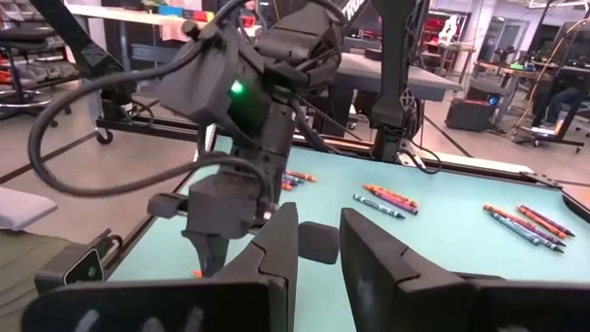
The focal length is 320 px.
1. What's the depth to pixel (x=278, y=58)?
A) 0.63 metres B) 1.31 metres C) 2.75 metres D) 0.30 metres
D
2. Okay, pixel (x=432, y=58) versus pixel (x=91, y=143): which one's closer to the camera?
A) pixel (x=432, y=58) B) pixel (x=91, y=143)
B
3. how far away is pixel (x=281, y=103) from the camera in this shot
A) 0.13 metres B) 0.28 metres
B
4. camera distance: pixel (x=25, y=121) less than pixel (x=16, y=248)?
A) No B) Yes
A
